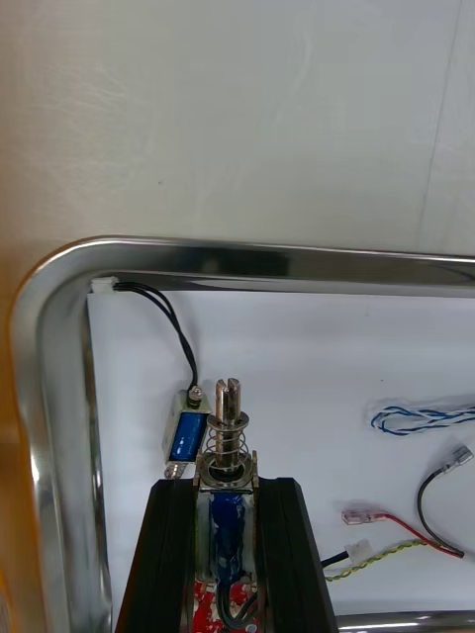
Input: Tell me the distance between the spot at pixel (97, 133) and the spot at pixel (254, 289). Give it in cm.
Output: about 9 centimetres
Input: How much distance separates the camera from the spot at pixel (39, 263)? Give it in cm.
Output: about 13 centimetres
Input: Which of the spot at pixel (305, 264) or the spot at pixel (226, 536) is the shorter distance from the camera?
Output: the spot at pixel (226, 536)
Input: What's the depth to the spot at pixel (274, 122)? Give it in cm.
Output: about 15 centimetres
